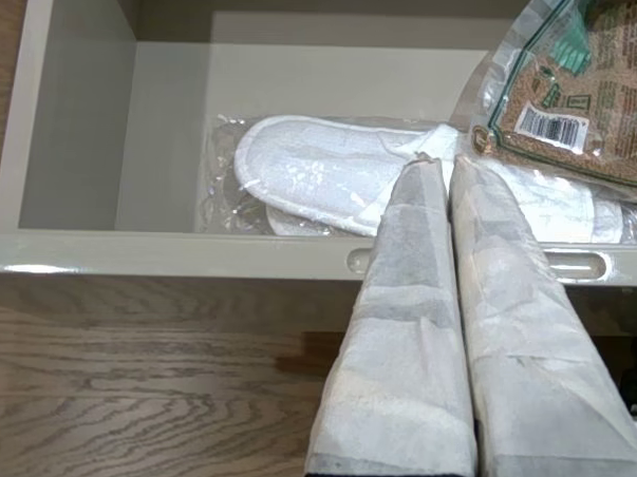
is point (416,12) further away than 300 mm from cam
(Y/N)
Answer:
Y
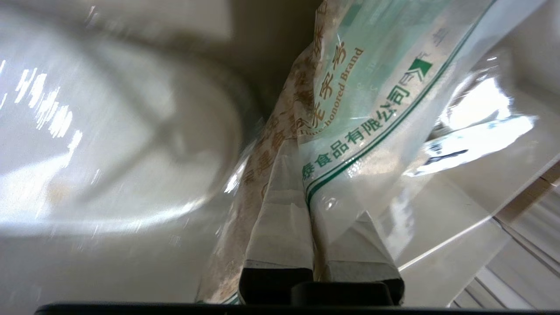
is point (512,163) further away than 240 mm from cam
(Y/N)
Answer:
Y
